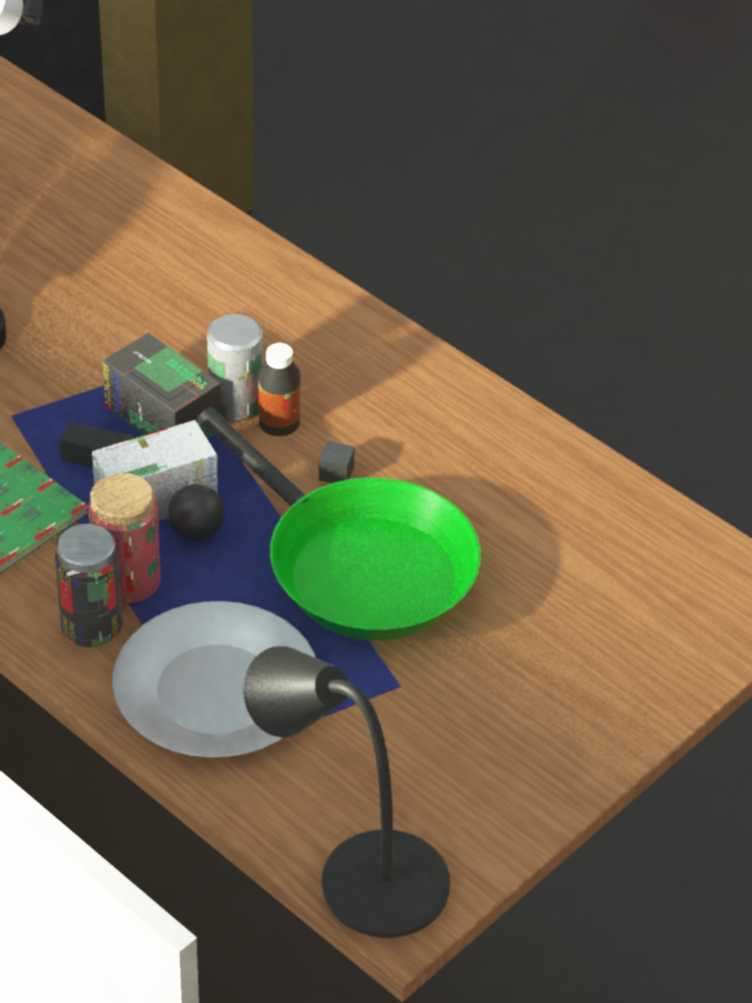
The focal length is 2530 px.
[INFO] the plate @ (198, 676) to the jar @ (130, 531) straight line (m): 0.18
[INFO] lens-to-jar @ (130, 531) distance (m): 2.79
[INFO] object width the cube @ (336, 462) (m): 0.04
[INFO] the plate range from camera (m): 2.79
